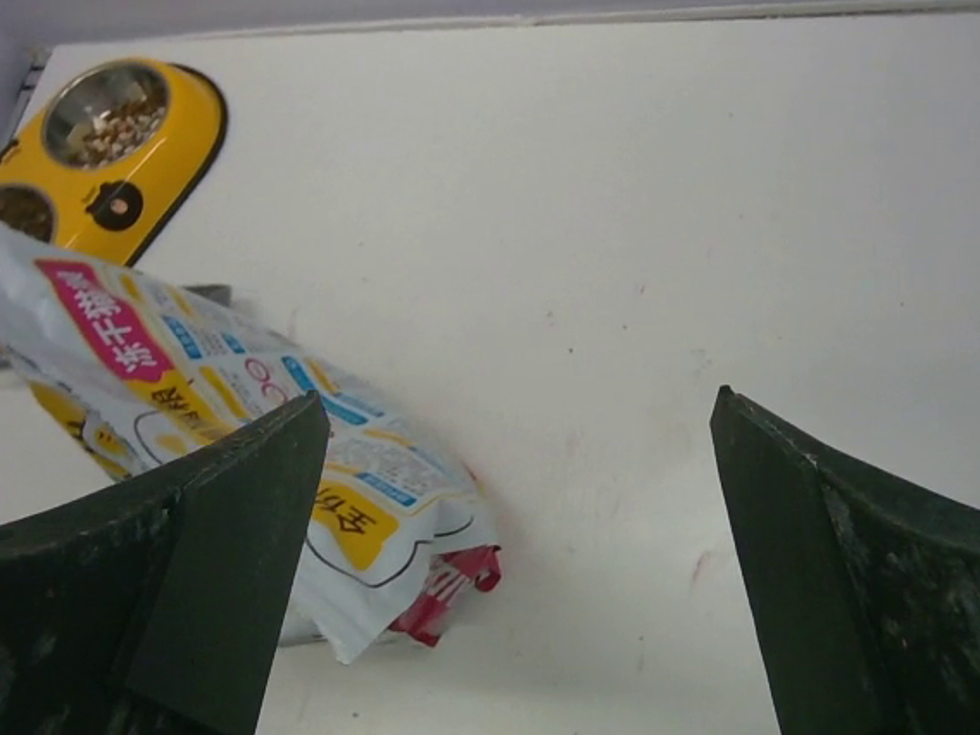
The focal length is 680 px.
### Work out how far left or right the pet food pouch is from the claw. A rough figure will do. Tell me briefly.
20 centimeters left.

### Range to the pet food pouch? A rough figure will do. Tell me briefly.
34 centimeters.

